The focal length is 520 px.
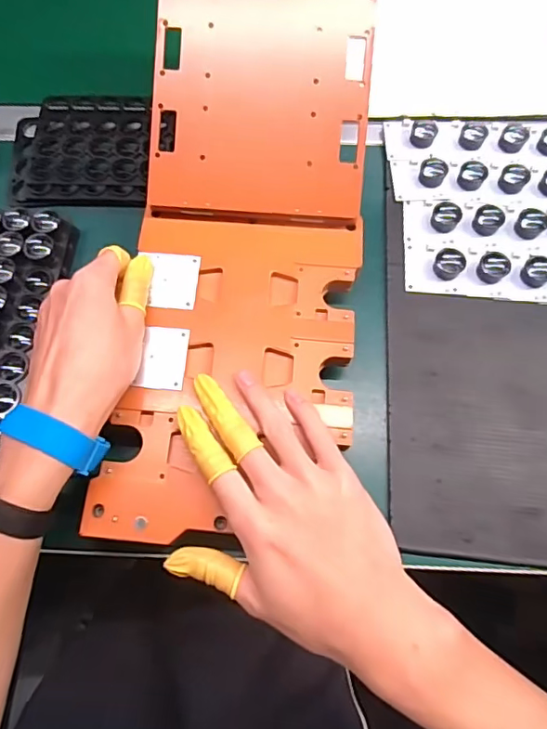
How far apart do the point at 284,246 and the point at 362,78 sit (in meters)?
0.14

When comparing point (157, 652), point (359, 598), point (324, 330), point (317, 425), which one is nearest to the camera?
point (359, 598)

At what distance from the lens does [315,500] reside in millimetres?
310

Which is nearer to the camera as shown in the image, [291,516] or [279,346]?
[291,516]

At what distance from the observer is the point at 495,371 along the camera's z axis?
0.40 meters

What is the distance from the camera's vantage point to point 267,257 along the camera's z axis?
38.9 cm

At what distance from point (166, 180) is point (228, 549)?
0.853ft

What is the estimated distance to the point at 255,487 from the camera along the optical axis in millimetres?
315

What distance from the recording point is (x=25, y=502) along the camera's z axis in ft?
0.94

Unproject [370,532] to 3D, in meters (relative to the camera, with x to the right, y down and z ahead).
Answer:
(0.054, 0.093, 0.309)

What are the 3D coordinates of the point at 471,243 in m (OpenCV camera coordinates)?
(0.159, -0.099, 0.426)

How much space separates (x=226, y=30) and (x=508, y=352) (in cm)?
31.8

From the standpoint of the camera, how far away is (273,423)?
33.5 cm

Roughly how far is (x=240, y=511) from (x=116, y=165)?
31.3 centimetres

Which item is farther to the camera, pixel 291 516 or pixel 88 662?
pixel 88 662

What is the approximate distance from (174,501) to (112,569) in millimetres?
255

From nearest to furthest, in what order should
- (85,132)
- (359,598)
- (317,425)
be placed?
(359,598) → (317,425) → (85,132)

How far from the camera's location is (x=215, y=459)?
0.32 meters

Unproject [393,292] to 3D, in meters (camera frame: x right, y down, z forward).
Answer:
(0.093, -0.058, 0.414)

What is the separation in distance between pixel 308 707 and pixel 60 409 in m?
0.31

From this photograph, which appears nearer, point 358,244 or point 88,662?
point 358,244

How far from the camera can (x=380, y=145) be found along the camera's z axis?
464 mm

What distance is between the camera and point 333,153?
379mm
